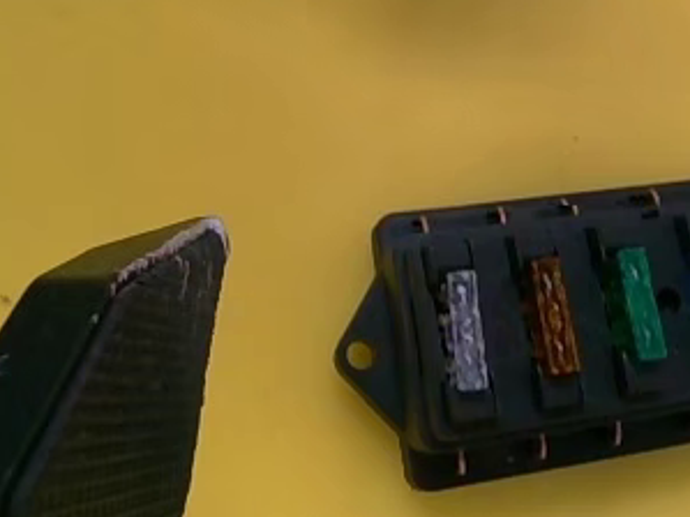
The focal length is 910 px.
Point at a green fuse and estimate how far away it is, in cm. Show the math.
Pixel: (631, 289)
Edge pixels: (621, 251), (645, 361)
Size in the image = √((645 − 621)² + (361 − 251)²) = 113 px
True size ≈ 2.0 cm
Distance from the camera = focal length × true size ÷ size in the image = 910 × 2.0 ÷ 113 = 16.1 cm
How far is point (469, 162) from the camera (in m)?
0.19
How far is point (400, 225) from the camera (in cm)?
17.0
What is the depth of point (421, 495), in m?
0.17
